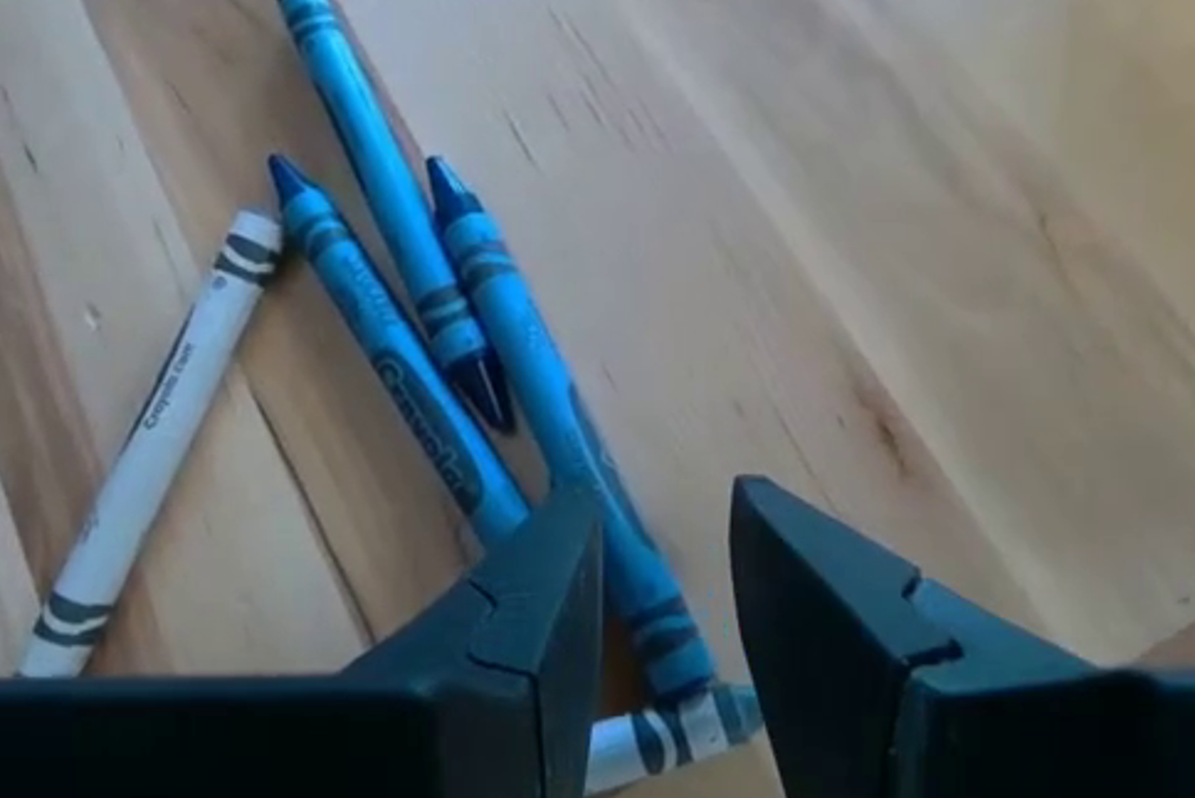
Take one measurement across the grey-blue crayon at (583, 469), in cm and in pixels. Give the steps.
True size: about 9.2 cm
Edge pixels: (432, 159), (692, 692)
Size in the image = sqrt((692 - 432)^2 + (692 - 159)^2) = 593 px
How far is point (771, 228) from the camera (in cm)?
13.0
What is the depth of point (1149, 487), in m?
0.12
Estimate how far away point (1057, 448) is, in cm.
11.8
